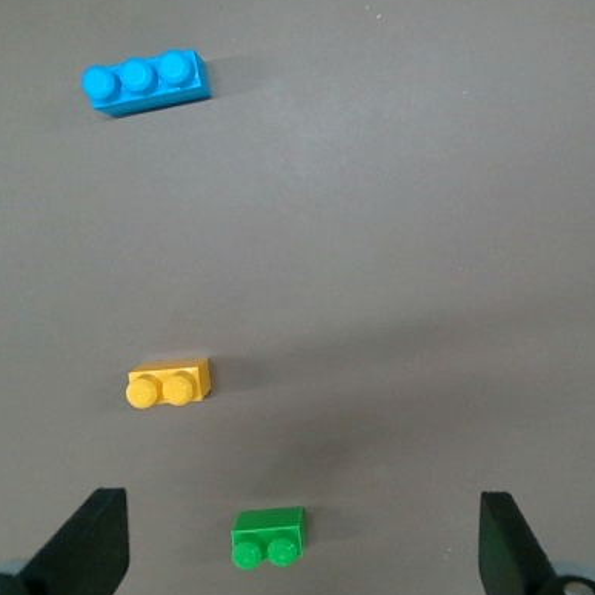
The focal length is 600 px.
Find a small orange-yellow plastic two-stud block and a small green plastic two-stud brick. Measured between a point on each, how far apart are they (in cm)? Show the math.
Small orange-yellow plastic two-stud block: at (169, 386), depth ≈ 50.8 cm
Small green plastic two-stud brick: at (268, 538), depth ≈ 52.9 cm
Offset across the image ≈ 16.2 cm
Depth offset = 52.9 - 50.8 = 2.1 cm
Distance = √(offset across the image² + depth offset²) = √(16.2² + 2.1²) = 16.3 cm
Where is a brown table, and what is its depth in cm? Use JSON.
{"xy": [540, 211], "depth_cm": 54.2}
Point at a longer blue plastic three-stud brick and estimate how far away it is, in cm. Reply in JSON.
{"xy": [146, 82], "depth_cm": 48.3}
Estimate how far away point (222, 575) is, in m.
0.58
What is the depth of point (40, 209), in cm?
54.2
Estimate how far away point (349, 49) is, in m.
0.53
